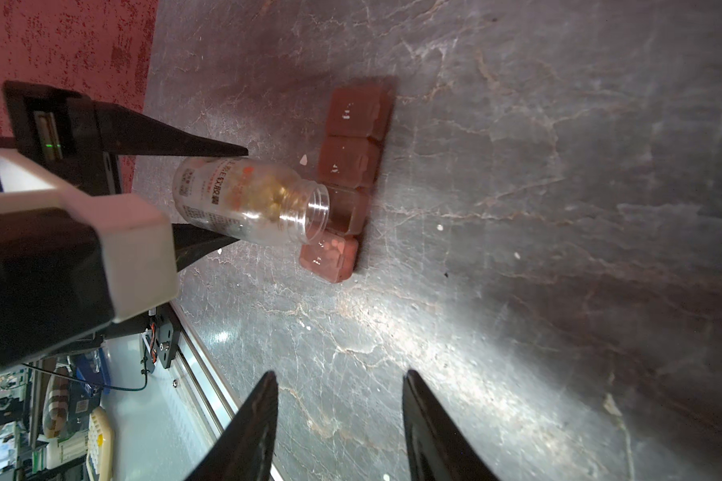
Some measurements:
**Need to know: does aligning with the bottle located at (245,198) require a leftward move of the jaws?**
Yes.

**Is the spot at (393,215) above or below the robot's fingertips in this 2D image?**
Above.

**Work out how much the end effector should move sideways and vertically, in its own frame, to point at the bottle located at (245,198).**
Left 1.9 in, then up 1.4 in.

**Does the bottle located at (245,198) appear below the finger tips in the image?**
No.

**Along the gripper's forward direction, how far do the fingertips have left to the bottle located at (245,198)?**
3.3 in.

